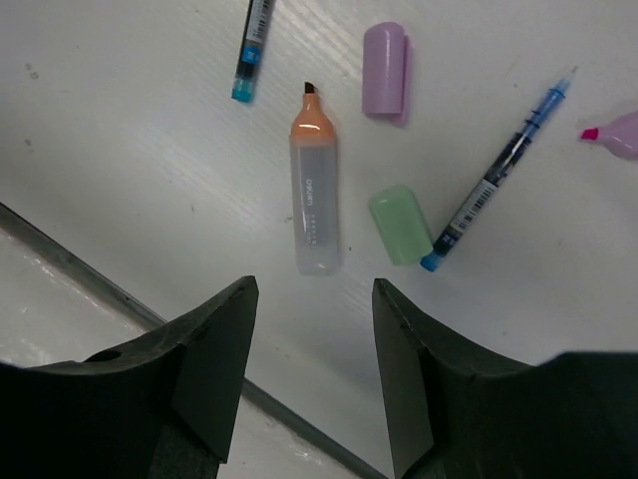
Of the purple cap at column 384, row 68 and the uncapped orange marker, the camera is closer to the purple cap.
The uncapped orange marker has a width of 0.025 meters.
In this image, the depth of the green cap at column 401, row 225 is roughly 0.206 meters.
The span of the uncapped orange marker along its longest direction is 0.106 meters.
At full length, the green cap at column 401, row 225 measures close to 0.042 meters.
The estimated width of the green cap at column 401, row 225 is 0.026 meters.
